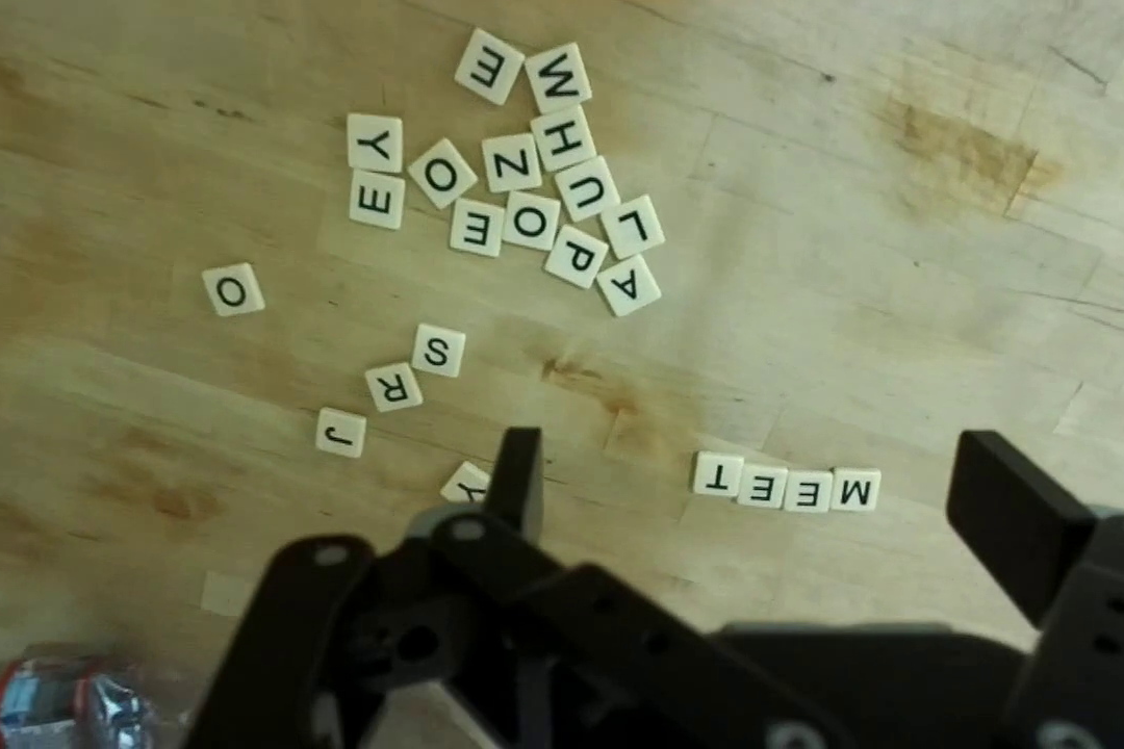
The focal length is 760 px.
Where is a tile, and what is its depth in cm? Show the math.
Pixel: (490, 66)
Edge pixels: (463, 54), (515, 80)
Size in the image = √((515 − 463)² + (80 − 54)²) = 58 px
Actual size ≈ 1.9 cm
Distance from the camera = focal length × actual size / size in the image = 760 × 1.9 / 58 = 24.9 cm
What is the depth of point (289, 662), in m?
0.087
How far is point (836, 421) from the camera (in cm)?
30.5
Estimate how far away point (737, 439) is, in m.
0.310
